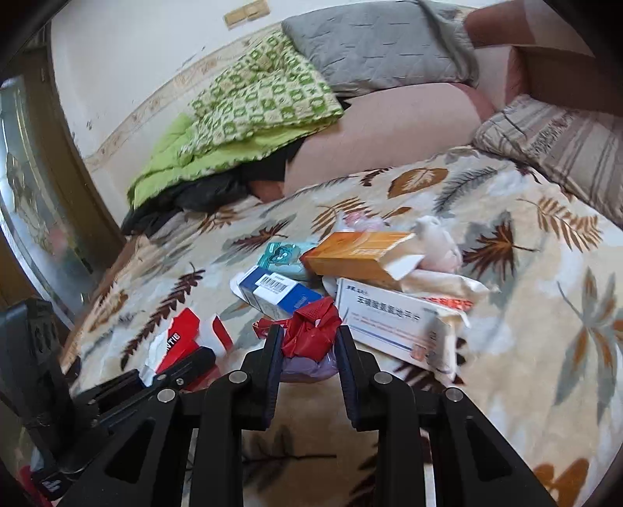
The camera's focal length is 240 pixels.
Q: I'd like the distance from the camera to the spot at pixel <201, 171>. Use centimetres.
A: 55.4
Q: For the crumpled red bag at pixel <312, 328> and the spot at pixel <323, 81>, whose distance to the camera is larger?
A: spot at pixel <323, 81>
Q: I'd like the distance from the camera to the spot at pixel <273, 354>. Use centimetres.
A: 9.8
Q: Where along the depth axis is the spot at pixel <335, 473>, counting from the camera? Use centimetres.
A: 11.6
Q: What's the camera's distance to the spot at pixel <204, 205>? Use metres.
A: 0.565
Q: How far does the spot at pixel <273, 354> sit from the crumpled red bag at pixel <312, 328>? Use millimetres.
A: 35
